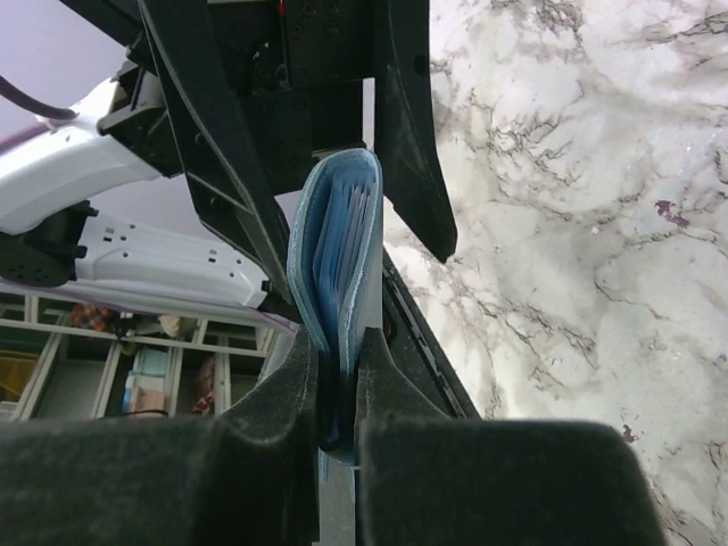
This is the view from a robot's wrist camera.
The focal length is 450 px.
Which is at less depth: the surface at <444, 370> or the surface at <678, 147>?

The surface at <678, 147>.

Can you tell me which is farther away, the folded holder at pixel <336, 239> or the surface at <702, 465>?

The surface at <702, 465>.

Which of the surface at <281, 75> or the surface at <637, 366> is the shorter distance from the camera?

The surface at <281, 75>.

For this image, is the surface at <225, 108> less than 30 centimetres away from the camera?

Yes.

In the actual world, the surface at <678, 147> is how far from the folded holder at pixel <336, 239>?

Roughly 24.4 centimetres.

Distance of the surface at <191, 132> from the lens?

Roughly 18.2 centimetres.

How far do you reckon the surface at <225, 108> is from the surface at <444, 370>?

Roughly 33.7 centimetres.

